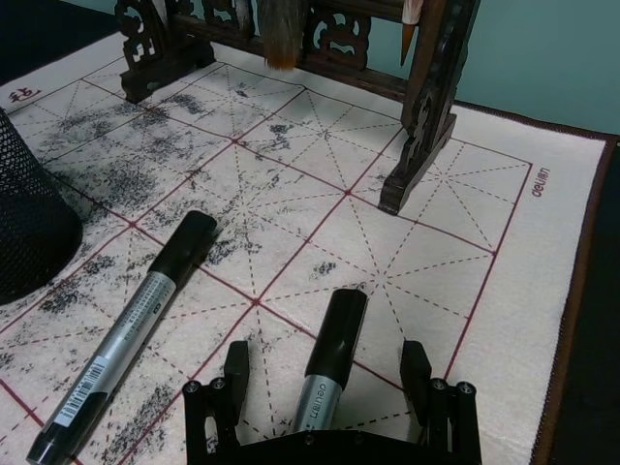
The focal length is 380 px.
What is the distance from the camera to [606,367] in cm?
17.4

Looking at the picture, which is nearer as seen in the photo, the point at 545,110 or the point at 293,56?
the point at 293,56

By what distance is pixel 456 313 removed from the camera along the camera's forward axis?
0.642 feet

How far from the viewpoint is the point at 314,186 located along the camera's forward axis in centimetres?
25.9

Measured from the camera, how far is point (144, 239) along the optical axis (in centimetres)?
23.0

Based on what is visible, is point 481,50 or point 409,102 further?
point 481,50

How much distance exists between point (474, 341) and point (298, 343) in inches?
3.38

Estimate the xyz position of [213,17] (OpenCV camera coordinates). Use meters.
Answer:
(-0.071, -0.163, 0.287)

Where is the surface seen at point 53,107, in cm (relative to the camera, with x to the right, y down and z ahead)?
(-22.1, -10.9, 32.8)

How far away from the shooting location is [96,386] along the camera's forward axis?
16.2 cm

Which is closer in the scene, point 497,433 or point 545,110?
point 497,433

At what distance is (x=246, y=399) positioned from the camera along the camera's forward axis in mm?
171

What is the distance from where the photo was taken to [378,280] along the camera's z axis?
8.27 inches

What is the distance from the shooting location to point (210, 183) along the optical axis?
26.1 cm

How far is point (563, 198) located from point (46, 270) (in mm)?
318

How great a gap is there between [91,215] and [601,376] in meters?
0.291

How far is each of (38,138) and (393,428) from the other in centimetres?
32.6
